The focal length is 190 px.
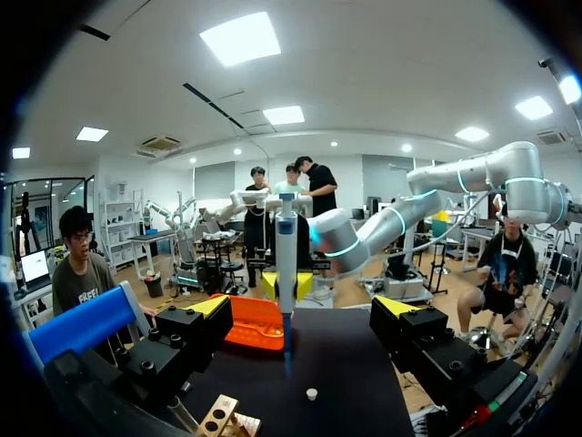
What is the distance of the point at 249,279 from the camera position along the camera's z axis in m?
2.701

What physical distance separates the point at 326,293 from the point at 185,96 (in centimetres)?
302.8

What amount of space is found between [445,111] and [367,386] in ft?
11.457

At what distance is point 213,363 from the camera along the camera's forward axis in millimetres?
381

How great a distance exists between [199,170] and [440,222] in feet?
21.427

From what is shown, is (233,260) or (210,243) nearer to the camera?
(210,243)

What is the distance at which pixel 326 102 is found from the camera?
2.384 meters

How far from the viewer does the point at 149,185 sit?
155.32 inches

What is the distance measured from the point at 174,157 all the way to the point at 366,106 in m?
4.282

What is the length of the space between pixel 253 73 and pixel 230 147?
2695 millimetres

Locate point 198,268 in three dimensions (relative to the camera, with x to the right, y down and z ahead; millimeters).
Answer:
(-1415, 570, 2409)

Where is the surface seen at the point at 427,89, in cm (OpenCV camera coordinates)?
(164.5, -176.8, 157.7)

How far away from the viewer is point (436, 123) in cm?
247.1

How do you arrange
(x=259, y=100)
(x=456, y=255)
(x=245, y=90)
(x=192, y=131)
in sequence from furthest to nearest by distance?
(x=456, y=255) → (x=192, y=131) → (x=259, y=100) → (x=245, y=90)

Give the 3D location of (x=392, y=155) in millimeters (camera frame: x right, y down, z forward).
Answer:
(2668, -2077, 4823)

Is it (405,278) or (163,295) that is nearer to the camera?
(405,278)

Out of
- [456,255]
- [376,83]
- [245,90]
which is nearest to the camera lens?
[376,83]

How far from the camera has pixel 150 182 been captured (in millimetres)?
3961

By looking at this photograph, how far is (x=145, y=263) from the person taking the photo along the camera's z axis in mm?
3286

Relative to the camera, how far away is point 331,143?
4.131 meters

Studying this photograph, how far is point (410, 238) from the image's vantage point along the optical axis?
80.60 inches

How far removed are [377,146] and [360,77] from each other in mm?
2729

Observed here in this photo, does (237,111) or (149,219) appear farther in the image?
(237,111)
